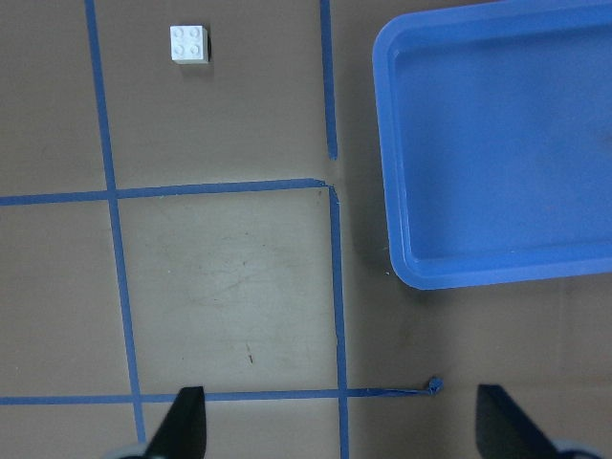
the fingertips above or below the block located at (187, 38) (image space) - below
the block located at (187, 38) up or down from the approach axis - up
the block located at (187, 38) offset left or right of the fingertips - left: 13.4 cm
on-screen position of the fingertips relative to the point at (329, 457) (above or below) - above
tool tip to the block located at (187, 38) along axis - 30.8 cm
